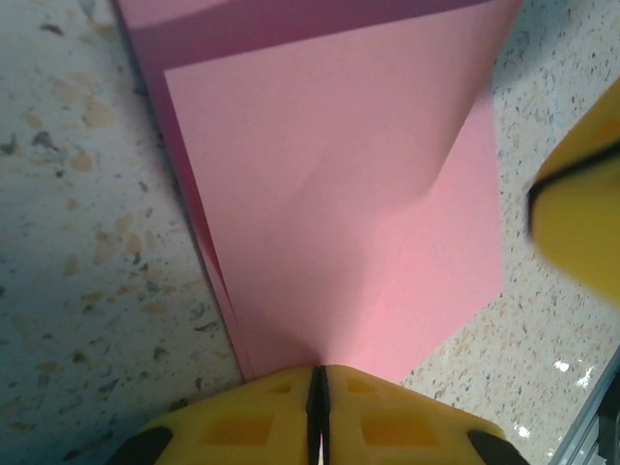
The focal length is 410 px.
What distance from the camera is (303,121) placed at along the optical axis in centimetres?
7.7

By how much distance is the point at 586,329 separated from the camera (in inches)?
8.42

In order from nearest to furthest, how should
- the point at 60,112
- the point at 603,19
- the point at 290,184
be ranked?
the point at 60,112, the point at 290,184, the point at 603,19

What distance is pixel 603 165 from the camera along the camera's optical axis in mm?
62

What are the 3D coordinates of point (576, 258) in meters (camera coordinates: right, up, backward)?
(0.044, -0.004, -0.067)

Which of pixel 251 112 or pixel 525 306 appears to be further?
pixel 525 306

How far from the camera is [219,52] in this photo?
2.57 inches

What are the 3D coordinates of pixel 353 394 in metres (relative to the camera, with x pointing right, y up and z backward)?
(0.008, -0.029, -0.073)

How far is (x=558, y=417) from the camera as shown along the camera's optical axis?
213 millimetres

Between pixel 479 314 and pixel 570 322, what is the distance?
0.299 ft

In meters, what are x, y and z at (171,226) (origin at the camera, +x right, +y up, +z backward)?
(-0.023, 0.001, -0.067)

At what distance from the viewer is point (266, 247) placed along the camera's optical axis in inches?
3.06

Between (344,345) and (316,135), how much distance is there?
5.0cm

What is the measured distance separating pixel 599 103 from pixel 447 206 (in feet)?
0.152

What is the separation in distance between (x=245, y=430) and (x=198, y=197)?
4.0cm

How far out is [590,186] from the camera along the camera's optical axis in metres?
0.061

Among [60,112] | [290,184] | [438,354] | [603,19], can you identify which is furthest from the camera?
[603,19]

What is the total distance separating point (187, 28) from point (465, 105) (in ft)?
0.253

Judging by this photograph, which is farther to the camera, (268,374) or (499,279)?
(499,279)

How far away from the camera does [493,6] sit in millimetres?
109

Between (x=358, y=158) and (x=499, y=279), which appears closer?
(x=358, y=158)

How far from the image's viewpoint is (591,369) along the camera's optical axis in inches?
9.21

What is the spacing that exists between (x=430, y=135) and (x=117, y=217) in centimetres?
7.5
